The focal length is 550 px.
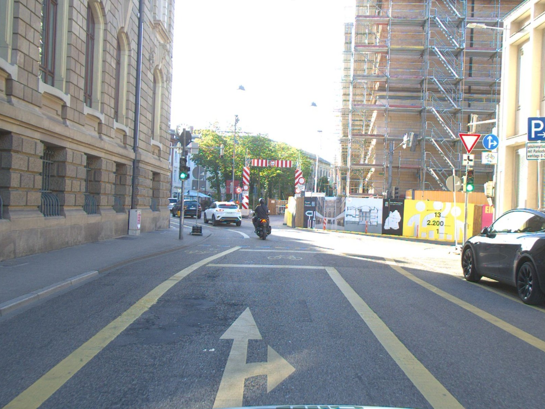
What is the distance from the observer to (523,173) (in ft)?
67.4

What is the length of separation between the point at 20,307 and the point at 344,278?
21.4 feet

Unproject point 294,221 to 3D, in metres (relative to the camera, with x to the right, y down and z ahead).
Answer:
(1.50, 1.07, 36.93)

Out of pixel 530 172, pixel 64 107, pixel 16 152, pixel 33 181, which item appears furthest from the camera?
pixel 530 172

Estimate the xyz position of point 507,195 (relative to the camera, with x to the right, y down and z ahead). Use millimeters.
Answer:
(8989, -338, 20785)

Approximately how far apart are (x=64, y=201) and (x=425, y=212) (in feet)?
67.5

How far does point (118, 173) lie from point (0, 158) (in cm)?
1010

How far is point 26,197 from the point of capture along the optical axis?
13.0 metres

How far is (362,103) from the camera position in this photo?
47.5m

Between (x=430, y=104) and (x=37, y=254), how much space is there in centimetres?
3277

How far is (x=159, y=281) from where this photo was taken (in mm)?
10787

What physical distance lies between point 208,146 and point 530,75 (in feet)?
167

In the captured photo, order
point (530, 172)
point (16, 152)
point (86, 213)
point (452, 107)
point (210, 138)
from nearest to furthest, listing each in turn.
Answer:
point (16, 152)
point (86, 213)
point (530, 172)
point (452, 107)
point (210, 138)

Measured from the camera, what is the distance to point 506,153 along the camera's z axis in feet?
68.2

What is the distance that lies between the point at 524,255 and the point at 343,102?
3921 centimetres

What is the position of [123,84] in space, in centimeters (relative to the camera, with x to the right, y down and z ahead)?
(-594, -455, 2211)

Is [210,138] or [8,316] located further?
[210,138]

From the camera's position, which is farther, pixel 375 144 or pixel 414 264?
pixel 375 144

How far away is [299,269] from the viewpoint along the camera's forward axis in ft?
43.5

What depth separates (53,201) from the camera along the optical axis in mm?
15370

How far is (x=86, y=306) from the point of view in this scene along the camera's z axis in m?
8.26

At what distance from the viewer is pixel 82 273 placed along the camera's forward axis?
11.4 m

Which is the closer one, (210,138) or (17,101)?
(17,101)
